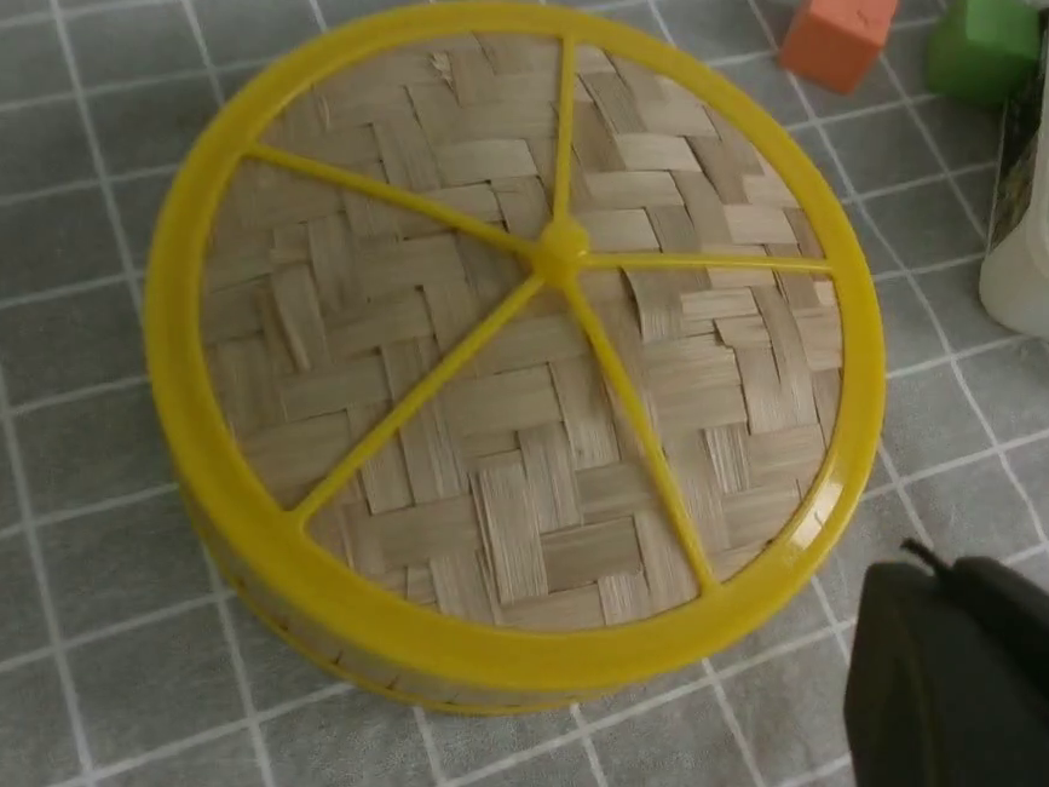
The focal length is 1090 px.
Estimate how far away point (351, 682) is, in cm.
34.6
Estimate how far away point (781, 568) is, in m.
0.305
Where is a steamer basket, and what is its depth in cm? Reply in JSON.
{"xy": [514, 349], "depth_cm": 30.9}
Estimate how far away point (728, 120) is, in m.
0.371
